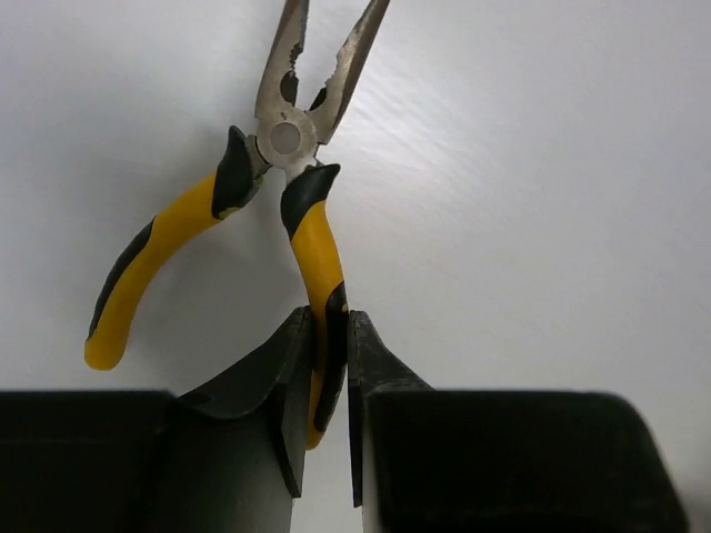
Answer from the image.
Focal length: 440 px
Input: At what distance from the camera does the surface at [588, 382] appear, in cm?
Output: 24.0 cm
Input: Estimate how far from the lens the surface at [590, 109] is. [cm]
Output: 19.4 cm
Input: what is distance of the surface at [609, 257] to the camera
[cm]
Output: 21.9 cm
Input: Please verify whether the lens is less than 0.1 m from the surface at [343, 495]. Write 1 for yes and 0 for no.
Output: 0
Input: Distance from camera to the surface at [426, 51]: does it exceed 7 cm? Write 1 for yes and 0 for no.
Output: 1
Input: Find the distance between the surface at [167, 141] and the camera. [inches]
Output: 6.5 in
